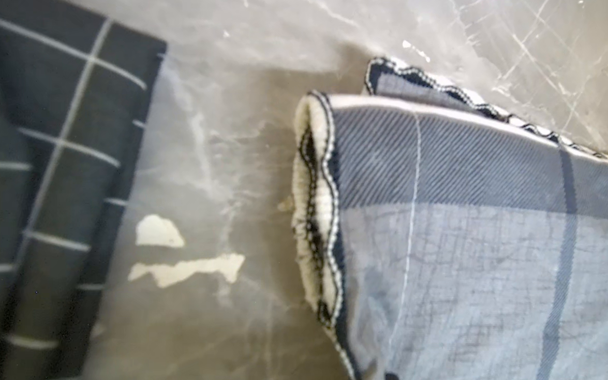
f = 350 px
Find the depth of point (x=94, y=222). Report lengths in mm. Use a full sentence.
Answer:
The estimated depth of point (x=94, y=222) from the camera is 78 millimetres.
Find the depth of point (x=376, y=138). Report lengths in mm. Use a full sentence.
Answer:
The estimated depth of point (x=376, y=138) from the camera is 88 millimetres.
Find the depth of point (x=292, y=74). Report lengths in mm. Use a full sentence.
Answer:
The estimated depth of point (x=292, y=74) from the camera is 103 millimetres.
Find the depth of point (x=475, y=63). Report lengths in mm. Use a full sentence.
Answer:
The estimated depth of point (x=475, y=63) from the camera is 129 millimetres.
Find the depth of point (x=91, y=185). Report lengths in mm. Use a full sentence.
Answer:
The estimated depth of point (x=91, y=185) from the camera is 78 millimetres.
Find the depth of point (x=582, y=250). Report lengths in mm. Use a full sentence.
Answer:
The estimated depth of point (x=582, y=250) from the camera is 115 millimetres.
